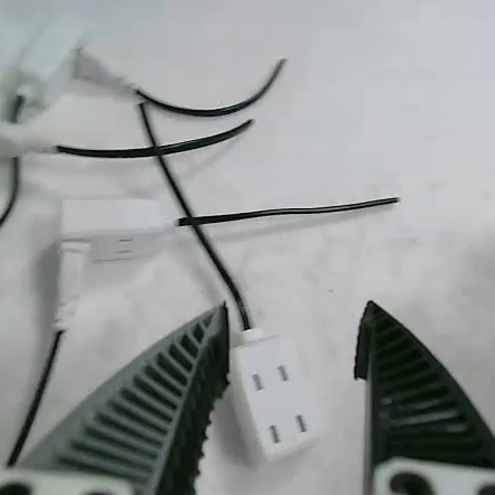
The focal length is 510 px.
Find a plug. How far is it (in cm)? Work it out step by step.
Position in the image: (278, 421)
Edges: (252, 330), (289, 454)
Size in the image = sqrt((289 - 252)^2 + (454 - 330)^2) = 129 px
Real size: about 5.3 cm
Depth = focal length * real size / size in the image = 510 * 5.3 / 129 = 21.0 cm
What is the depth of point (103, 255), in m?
0.241
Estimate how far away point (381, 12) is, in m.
0.340
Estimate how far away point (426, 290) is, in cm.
25.6
